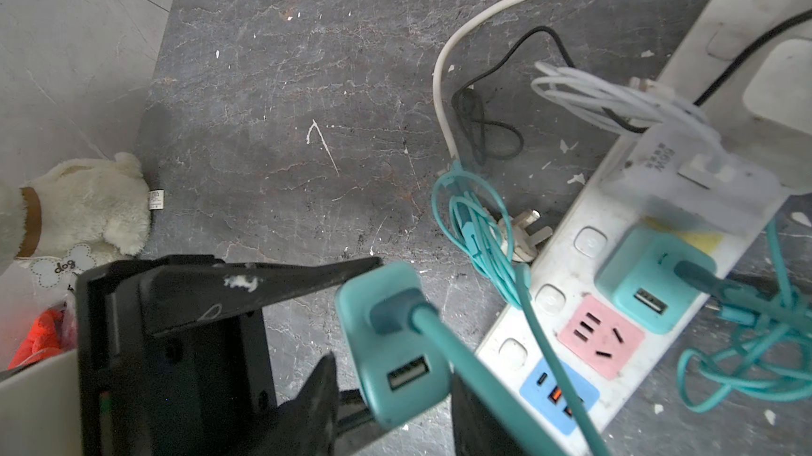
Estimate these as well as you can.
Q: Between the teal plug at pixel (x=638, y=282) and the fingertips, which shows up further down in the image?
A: the fingertips
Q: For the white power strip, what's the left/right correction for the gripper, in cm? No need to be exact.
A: right by 11
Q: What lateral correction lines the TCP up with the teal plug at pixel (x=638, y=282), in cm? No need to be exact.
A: right by 11
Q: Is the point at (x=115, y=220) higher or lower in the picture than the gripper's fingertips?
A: higher
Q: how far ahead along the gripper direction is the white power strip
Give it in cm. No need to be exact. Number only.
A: 10
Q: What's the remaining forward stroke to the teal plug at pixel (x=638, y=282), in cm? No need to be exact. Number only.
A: 5
